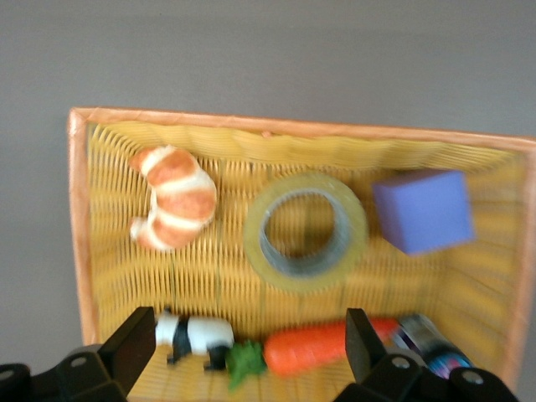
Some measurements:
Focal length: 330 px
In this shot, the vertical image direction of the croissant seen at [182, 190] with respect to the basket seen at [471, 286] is up.
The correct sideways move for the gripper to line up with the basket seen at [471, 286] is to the right.
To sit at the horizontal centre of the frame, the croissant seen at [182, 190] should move right.
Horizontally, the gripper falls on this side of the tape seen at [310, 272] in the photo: left
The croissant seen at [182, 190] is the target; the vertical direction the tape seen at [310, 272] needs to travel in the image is up.
